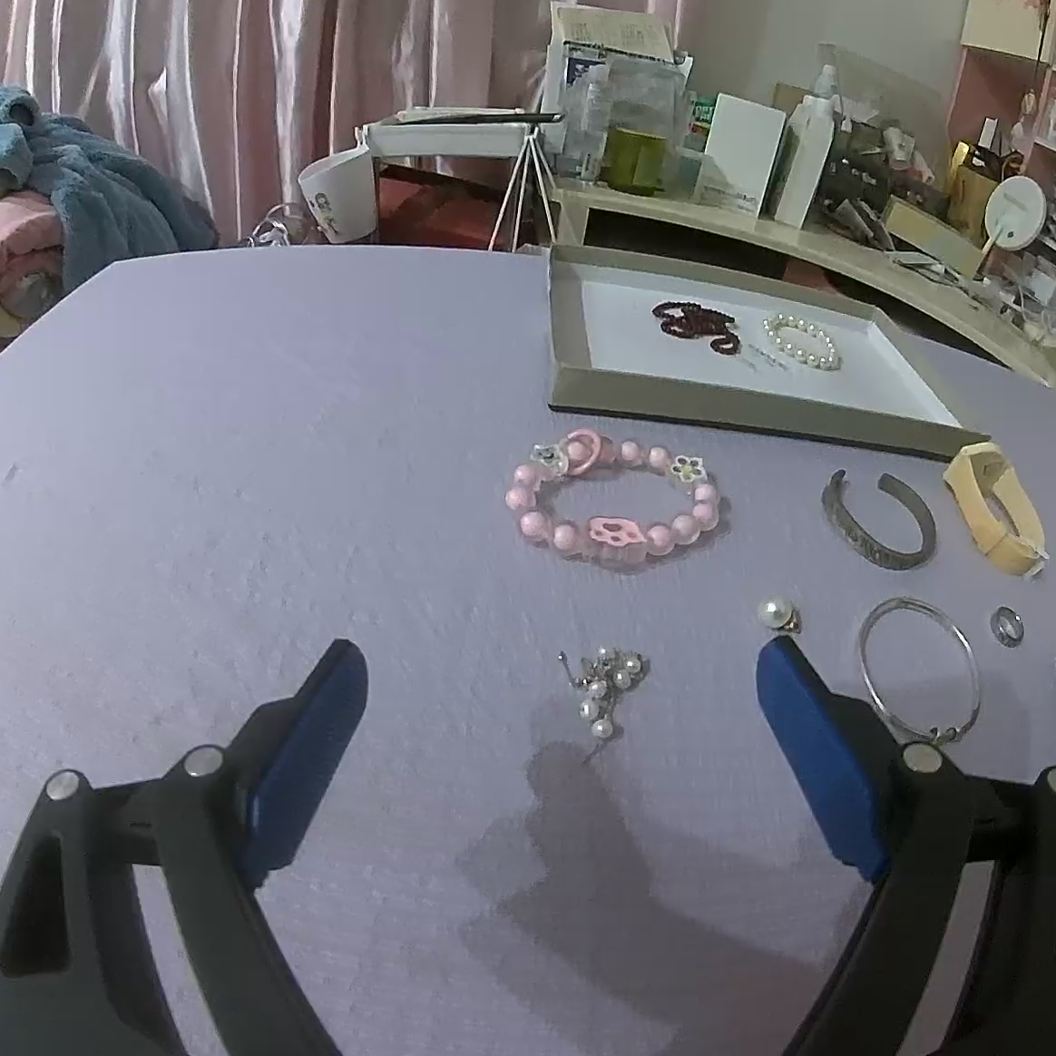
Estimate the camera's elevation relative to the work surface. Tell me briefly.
It's 6.4 in up.
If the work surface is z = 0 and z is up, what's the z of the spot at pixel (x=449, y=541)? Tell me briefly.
Its height is 0.0 in.
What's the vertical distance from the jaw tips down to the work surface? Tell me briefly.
I'd estimate 1.9 in.
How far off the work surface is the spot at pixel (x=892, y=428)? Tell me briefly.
Its height is 0.9 in.
